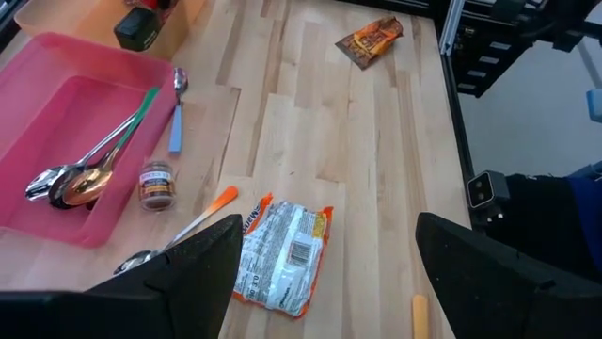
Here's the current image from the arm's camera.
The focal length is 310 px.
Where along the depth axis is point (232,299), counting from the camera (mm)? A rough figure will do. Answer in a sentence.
Its depth is about 347 mm.
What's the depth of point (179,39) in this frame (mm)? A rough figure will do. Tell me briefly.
Roughly 503 mm.
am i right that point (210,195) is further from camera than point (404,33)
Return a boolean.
false
